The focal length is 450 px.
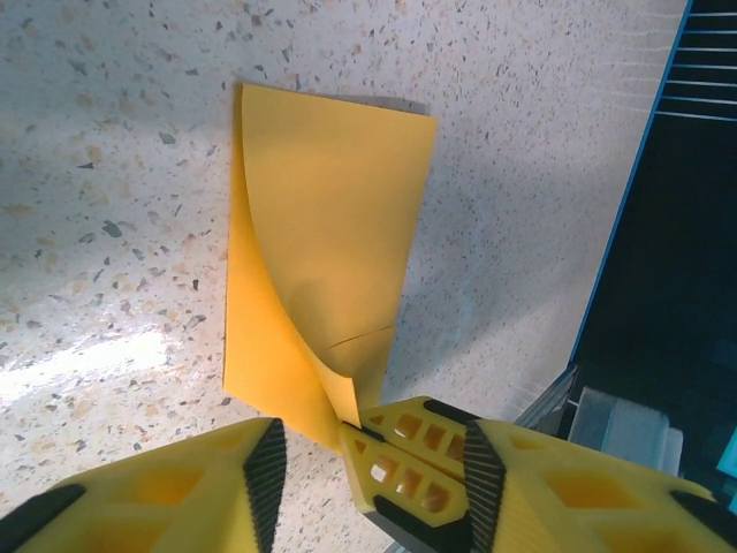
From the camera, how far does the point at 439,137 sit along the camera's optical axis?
204 millimetres

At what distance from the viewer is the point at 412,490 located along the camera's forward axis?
17.8 centimetres

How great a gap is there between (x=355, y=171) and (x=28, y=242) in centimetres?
10.4

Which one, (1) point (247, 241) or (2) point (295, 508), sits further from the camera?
(2) point (295, 508)

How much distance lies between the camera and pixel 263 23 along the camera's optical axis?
0.401 feet

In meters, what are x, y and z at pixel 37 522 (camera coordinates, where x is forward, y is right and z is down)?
(0.055, -0.041, 0.030)

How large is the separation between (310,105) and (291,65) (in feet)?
0.04

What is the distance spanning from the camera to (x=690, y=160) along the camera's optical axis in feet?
1.83

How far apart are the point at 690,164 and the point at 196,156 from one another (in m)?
0.64

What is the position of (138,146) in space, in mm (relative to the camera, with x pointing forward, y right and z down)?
(108, -56, -31)

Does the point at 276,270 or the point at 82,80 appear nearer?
the point at 82,80

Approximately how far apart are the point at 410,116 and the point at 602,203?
378 millimetres

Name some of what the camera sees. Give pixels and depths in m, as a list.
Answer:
- dark drop-off (656,230): 0.592 m

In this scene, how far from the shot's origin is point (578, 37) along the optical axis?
0.941ft

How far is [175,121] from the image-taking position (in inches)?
4.45

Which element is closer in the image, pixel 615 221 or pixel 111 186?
pixel 111 186

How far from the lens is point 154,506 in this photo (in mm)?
57

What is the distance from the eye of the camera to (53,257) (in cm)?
10.2
